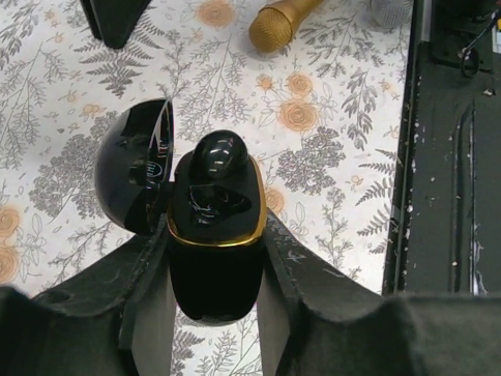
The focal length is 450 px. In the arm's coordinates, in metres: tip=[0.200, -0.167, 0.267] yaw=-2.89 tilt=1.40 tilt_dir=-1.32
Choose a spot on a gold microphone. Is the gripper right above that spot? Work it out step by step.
Gold microphone: at (280, 18)
Spot straight below the gripper: (216, 216)
Offset right in the image ≈ 0.066 m
Offset up in the image ≈ 0.317 m
Image right, in the arm's axes = (cos(yaw), sin(yaw)) = (cos(-2.89), sin(-2.89)) = (-0.969, -0.249)
Image up, in the arm's axes = (-sin(yaw), cos(yaw)) = (0.249, -0.969)
Move = offset right · image right + offset up · image up = 0.066 · (-0.969, -0.249) + 0.317 · (0.249, -0.969) = (0.015, -0.324) m
New position = tip + move = (0.200, -0.167) + (0.015, -0.324) = (0.215, -0.491) m
Length of the move = √(0.015² + (-0.324)²) = 0.324 m
Lined up (within 0.02 m)? 0.324 ≥ 0.02, so no
